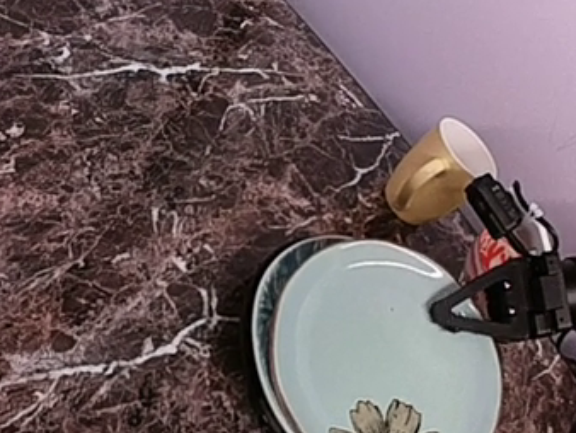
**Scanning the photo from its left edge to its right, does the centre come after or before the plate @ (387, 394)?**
Before

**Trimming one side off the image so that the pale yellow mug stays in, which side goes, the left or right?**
Left

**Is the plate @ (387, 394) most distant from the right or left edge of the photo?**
Left

